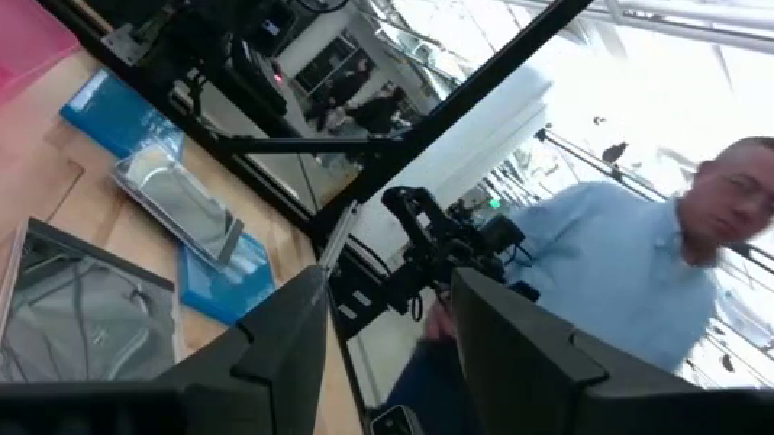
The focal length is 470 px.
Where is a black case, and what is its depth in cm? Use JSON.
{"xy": [73, 305], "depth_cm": 32.5}
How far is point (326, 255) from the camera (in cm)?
78.0
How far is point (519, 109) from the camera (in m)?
3.265
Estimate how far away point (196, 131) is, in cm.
70.9
